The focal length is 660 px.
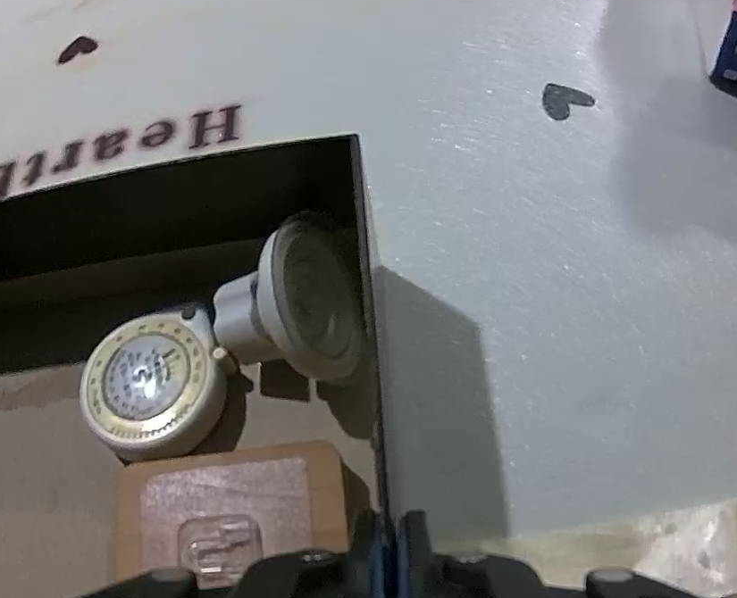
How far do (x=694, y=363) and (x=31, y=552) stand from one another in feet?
0.82

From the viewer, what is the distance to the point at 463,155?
27.8cm

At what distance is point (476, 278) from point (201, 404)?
109 mm

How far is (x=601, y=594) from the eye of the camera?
3.16 inches

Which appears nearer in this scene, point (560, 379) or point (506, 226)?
point (560, 379)

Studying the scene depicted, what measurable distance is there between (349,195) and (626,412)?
11.7cm

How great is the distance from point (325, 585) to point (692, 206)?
230 mm

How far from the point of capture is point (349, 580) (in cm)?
9.2

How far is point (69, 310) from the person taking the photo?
0.26 metres

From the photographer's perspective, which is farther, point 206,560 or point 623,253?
point 623,253

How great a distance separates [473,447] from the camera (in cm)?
21.1

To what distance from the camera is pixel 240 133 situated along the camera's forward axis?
0.30m

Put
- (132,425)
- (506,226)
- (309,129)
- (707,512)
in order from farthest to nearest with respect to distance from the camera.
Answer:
(309,129), (506,226), (132,425), (707,512)

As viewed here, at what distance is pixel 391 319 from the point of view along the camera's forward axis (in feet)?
0.79

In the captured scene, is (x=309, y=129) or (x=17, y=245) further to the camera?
(x=309, y=129)

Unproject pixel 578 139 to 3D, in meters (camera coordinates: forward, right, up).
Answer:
(0.277, 0.091, 0.071)

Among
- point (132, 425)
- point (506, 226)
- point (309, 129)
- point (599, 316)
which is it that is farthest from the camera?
point (309, 129)

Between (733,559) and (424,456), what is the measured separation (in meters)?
0.11

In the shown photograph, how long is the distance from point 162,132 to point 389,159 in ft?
0.38

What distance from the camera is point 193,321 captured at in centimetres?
22.9

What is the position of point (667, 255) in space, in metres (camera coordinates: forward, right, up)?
(0.241, 0.116, 0.019)

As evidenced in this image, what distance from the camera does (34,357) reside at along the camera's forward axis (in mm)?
249

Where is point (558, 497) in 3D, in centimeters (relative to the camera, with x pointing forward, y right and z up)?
(19.9, 6.1, -6.3)
